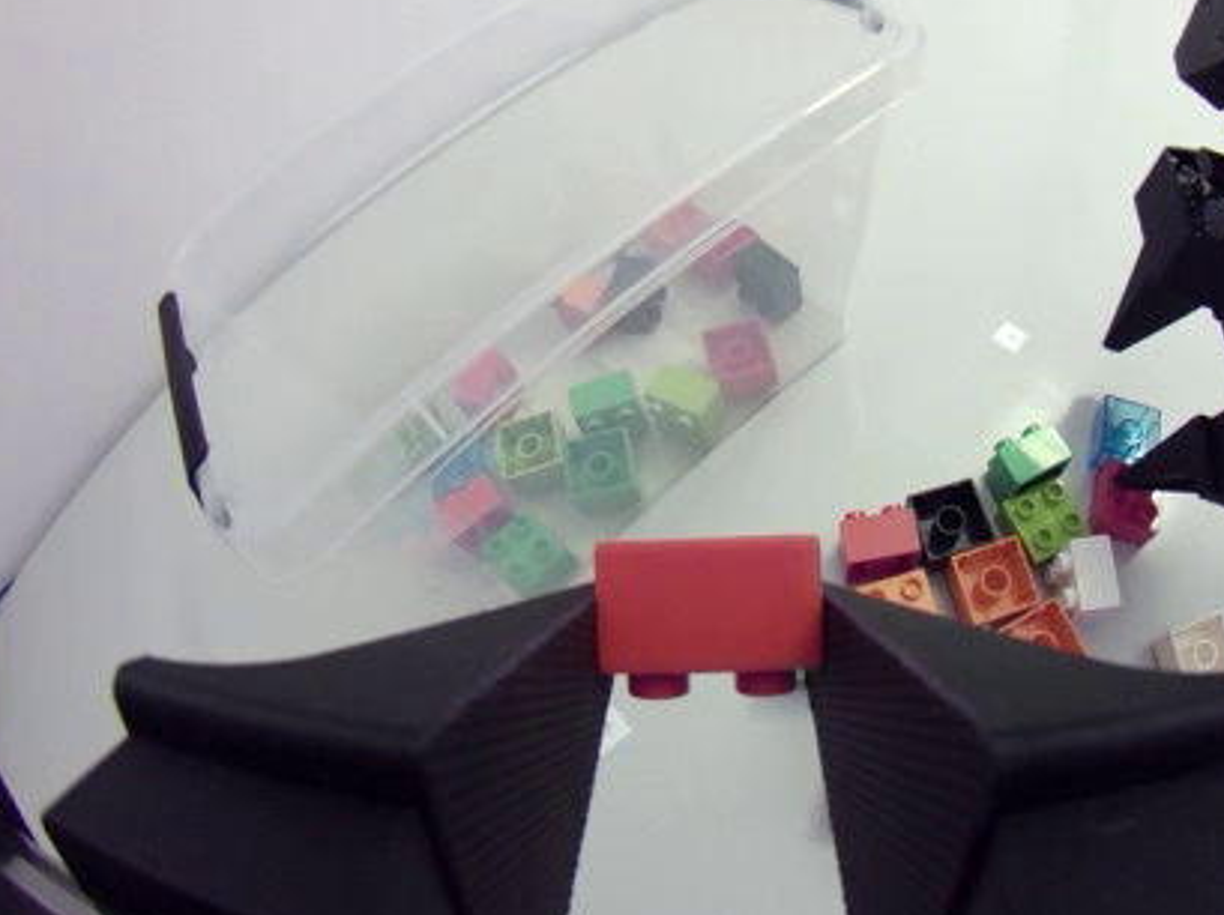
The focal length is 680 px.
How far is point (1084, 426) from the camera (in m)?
0.31
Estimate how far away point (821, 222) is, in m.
0.25
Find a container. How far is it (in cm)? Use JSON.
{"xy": [378, 258], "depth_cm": 29.5}
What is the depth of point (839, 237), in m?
0.27
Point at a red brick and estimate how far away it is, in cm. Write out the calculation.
Location: (710, 602)
Opposite edges: (706, 540), (709, 675)
Apparent size = sqrt((709 - 706)^2 + (675 - 540)^2) = 135 px
Real size ≈ 2.0 cm
Distance from the camera = focal length * real size / apparent size = 680 * 2.0 / 135 = 10.1 cm
